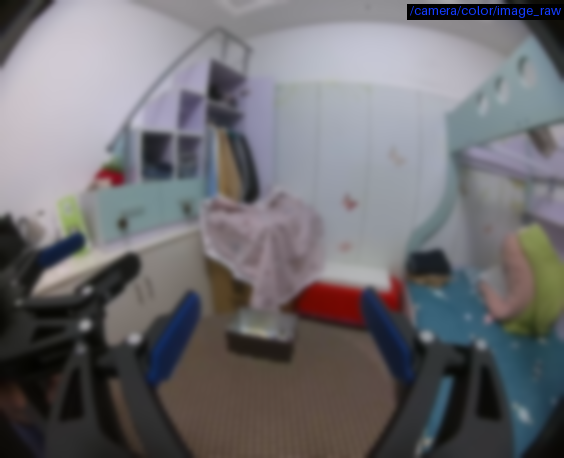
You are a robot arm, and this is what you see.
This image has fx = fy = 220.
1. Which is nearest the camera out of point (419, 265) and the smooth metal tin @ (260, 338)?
smooth metal tin @ (260, 338)
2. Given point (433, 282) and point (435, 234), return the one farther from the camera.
point (435, 234)
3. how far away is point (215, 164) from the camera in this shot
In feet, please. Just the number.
4.3
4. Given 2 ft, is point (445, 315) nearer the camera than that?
no
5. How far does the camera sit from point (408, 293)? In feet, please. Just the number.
3.9
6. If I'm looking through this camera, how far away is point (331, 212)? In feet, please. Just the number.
5.5
